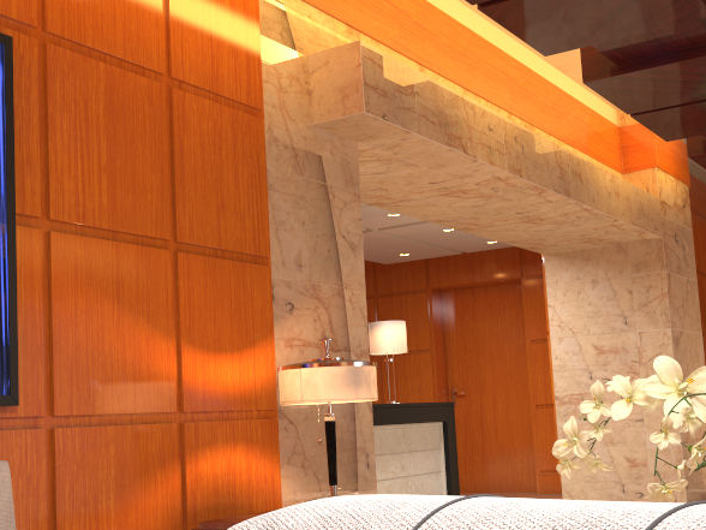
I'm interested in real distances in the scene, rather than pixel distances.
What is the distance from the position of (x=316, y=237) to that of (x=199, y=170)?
1122 mm

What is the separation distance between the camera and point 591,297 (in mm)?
11621

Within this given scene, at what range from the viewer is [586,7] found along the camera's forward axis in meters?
6.20

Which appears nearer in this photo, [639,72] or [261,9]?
[261,9]

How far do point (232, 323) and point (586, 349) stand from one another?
23.2ft

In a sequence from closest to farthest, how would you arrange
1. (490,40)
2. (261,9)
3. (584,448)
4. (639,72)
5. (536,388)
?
1. (584,448)
2. (261,9)
3. (639,72)
4. (490,40)
5. (536,388)

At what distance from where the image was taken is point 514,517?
56 centimetres

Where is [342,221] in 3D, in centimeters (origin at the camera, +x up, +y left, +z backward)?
(26, 6, -640)

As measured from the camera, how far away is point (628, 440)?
11.3 metres

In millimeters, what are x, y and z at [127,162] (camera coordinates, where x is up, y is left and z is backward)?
(458, 1012, -4747)

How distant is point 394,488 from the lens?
32.1ft

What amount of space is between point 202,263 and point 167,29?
115 centimetres

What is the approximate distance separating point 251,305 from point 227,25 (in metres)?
1.46

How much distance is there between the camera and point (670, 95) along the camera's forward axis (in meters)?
8.05

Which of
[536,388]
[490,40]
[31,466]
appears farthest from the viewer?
[536,388]

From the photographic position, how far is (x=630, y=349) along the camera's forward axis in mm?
11347

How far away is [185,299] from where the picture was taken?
4.97m

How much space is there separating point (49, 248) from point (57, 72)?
754mm

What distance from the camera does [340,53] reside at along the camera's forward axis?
618 centimetres

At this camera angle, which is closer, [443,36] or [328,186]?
[328,186]

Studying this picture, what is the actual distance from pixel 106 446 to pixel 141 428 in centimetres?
23

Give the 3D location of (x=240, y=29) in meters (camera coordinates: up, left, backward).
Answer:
(1.25, 0.60, -5.65)

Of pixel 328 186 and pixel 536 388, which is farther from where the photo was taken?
pixel 536 388
